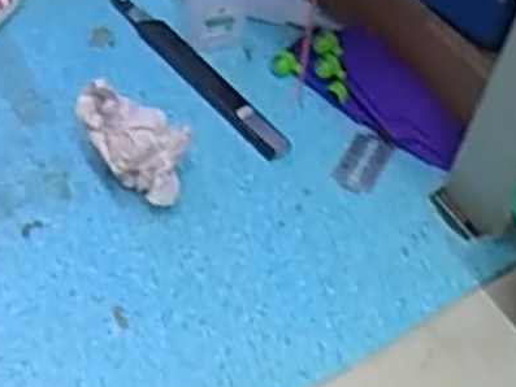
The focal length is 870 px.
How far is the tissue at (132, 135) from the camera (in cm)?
43.6
